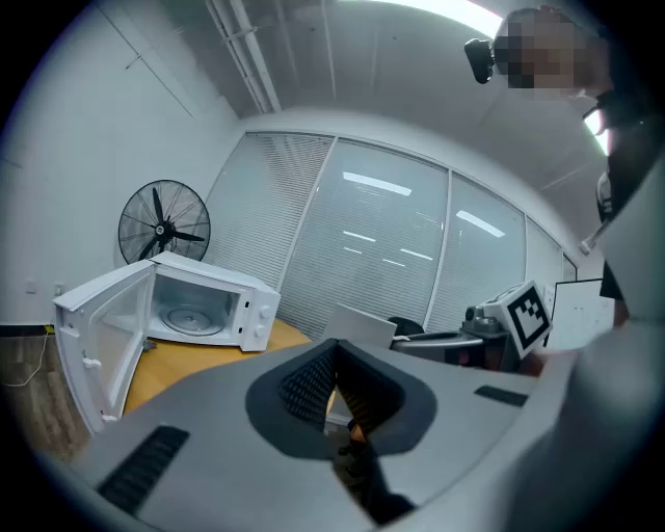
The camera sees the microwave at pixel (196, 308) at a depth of 55cm.
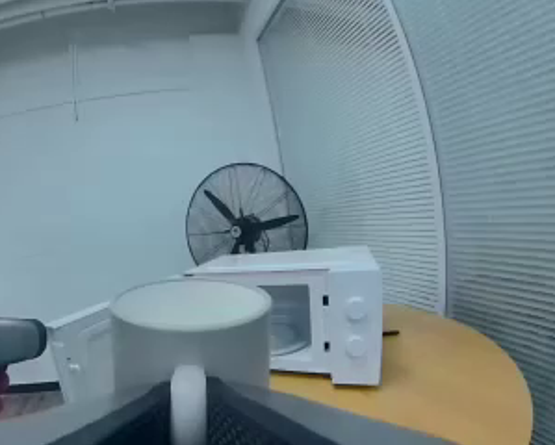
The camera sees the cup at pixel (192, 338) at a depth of 10cm.
